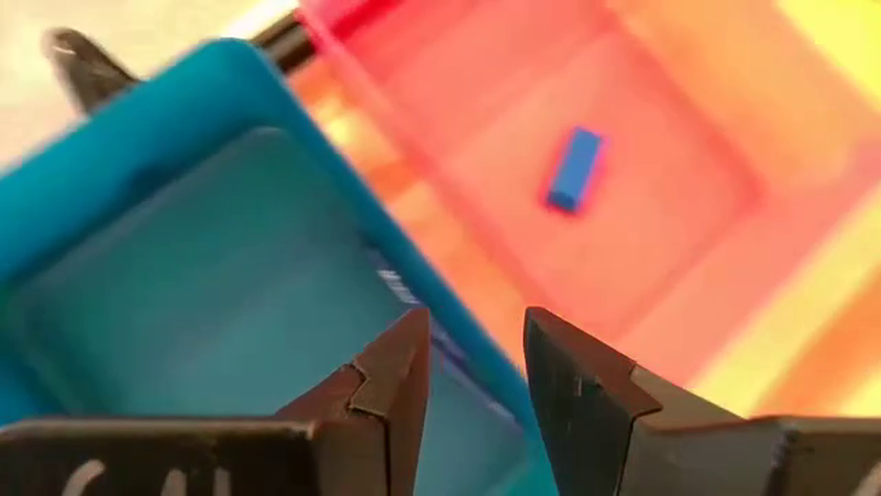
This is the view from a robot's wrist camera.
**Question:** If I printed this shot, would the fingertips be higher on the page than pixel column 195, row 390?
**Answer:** yes

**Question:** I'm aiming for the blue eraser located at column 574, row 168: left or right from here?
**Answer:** right

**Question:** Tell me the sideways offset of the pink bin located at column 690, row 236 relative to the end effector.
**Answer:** right by 137 mm

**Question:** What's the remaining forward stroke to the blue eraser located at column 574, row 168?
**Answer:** 159 mm

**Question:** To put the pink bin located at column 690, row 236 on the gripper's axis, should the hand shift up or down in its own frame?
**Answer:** down

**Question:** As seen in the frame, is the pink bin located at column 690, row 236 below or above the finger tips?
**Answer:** above

